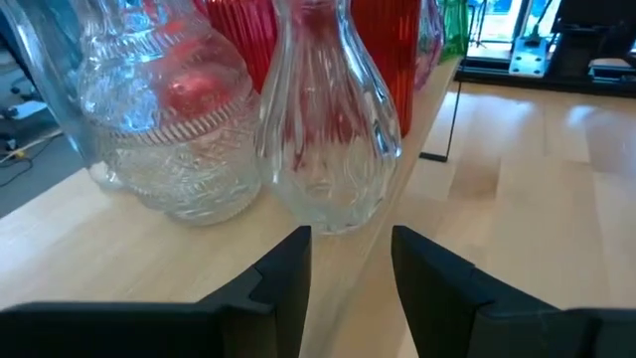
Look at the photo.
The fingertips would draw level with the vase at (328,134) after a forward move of 2.1 centimeters.
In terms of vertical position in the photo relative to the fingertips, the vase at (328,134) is further up.
